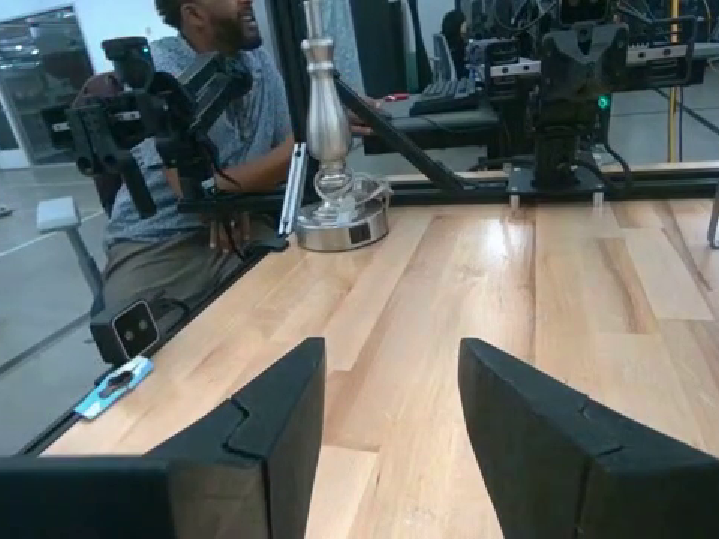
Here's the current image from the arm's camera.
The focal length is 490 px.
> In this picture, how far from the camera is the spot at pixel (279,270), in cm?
Close to 59.4 cm.
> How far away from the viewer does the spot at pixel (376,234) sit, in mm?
Roughly 637 mm.
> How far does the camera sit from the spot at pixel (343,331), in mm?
It's 445 mm away.
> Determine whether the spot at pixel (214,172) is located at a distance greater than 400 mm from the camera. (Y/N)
Y
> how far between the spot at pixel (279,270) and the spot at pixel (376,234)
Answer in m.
They're about 0.136 m apart.
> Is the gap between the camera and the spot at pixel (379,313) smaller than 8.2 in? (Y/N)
N
